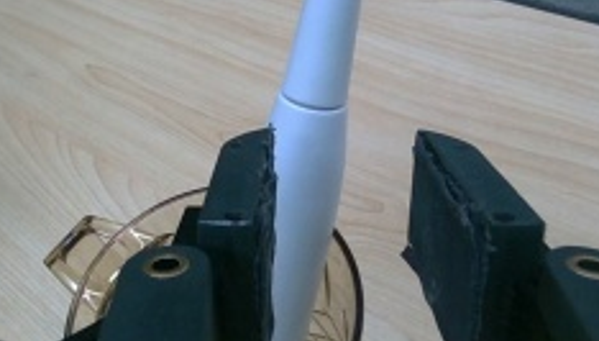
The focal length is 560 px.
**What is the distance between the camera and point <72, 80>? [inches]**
14.4 in

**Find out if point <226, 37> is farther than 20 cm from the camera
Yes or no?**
yes

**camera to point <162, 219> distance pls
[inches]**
6.7 in

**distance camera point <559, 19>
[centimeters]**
34.9 cm

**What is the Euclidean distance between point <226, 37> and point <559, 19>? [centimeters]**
21.7 cm

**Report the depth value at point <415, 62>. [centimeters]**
33.9 cm

